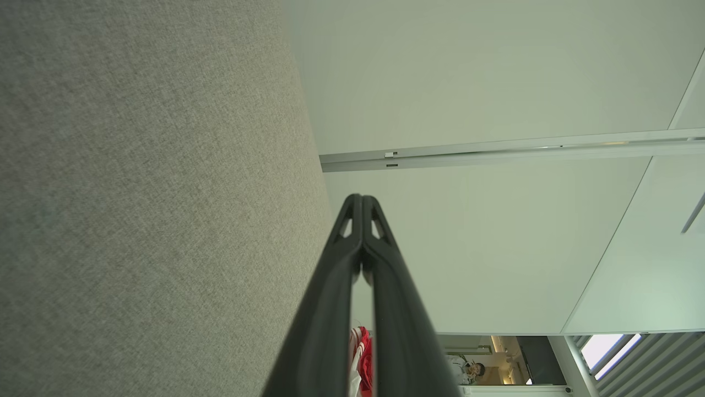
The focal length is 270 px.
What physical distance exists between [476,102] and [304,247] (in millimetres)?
523

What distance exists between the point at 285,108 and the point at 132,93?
17.6cm

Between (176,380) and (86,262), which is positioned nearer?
(86,262)

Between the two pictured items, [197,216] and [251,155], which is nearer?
[197,216]

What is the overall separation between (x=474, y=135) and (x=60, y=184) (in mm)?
698

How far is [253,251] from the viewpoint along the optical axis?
0.206m

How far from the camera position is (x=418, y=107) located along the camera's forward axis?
2.063 ft

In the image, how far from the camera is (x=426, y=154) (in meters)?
0.715

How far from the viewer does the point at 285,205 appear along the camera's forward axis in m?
0.269

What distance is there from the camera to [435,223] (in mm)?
840

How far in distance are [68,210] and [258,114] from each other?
0.148m

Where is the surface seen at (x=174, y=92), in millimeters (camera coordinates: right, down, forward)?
(-92, -51, 137)

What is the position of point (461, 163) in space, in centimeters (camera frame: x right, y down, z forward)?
(28.7, -7.3, 70.8)

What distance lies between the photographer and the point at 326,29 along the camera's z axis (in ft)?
1.833

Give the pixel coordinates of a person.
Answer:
[468,369]

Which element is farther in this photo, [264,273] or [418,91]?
[418,91]

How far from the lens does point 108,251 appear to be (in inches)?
4.16

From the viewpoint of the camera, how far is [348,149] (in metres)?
0.726

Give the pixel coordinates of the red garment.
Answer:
(365,358)
